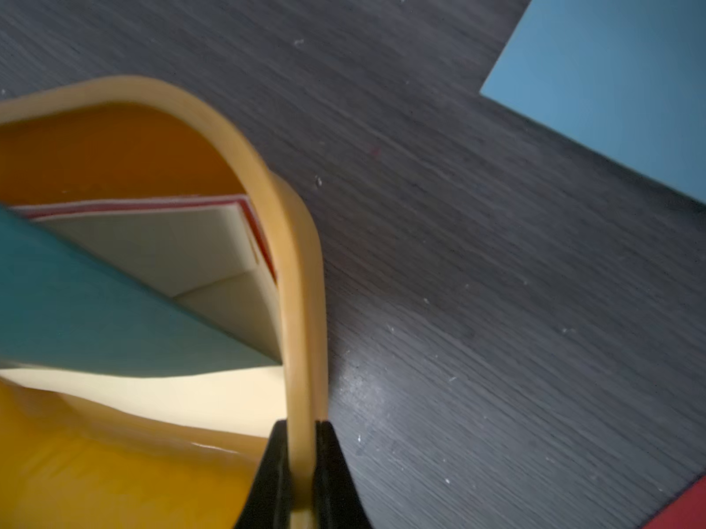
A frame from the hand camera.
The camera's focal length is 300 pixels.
Of the spot at pixel (356, 429) and the light blue envelope at (634, 101), which sits deeper in the scene?
Answer: the spot at pixel (356, 429)
If you stretched a string from the light blue envelope at (634, 101) straight to the spot at pixel (365, 24), how long would it be?
Answer: 0.096 meters
Give me the depth of the spot at pixel (246, 506).
Answer: 0.061 meters
